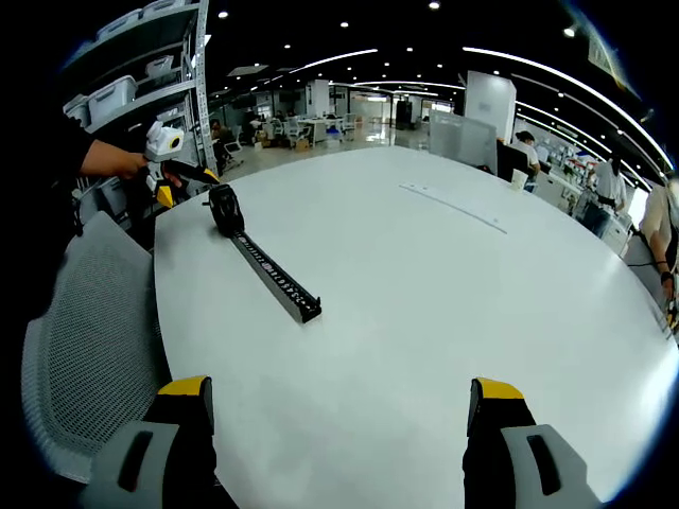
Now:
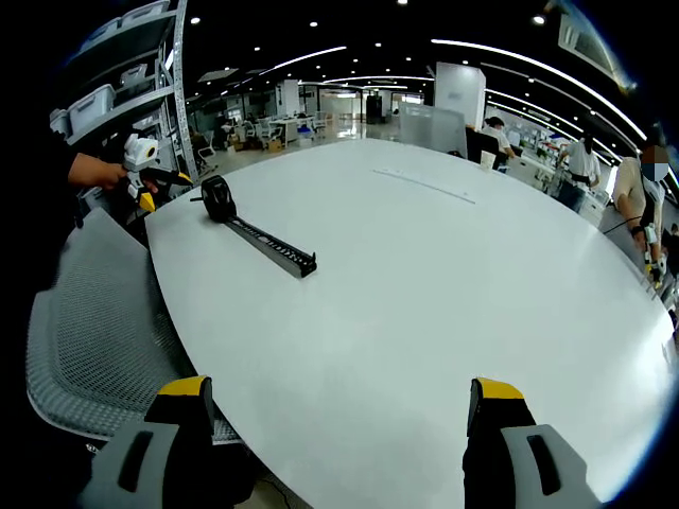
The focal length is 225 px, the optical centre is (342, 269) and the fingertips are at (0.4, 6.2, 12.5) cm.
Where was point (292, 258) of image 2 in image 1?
[294, 297]
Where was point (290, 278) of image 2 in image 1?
[290, 320]
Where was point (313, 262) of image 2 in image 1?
[317, 307]
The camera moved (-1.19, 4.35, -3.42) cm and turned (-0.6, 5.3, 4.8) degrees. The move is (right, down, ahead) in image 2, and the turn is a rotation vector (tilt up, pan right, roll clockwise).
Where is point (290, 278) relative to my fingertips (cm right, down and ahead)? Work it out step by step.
Match in image 1: (290, 320)
Lens distortion: small
Without the rotation = (290, 320) rotated by (0.6, -5.3, -4.8) degrees = (272, 324)
Disparity in y = 324 - 278 = 46 px
Pixels from centre = 324 - 269 = 55 px
Depth = (focal length * move down - pixels from centre * move ahead) / disparity = (225 * 4.35 - 55 * (-3.42)) / 46 = (978.75 - (-188.1)) / 46 = 1166.85 / 46 = 25.4 cm
Right of the camera = (x - centre x) * depth / focal length = (290 - 342) * 25.4 / 225 = -5.9 cm
Down from the camera = (y - centre y) * depth / focal length = (278 - 269) * 25.4 / 225 = 1.0 cm
From the fingertips = (right, down, depth) - fingertips = (-5.9, 1.0, 25.4) - (0.4, 6.2, 12.5) = (-6.3, -5.2, 12.9) cm
Between the fingers? no
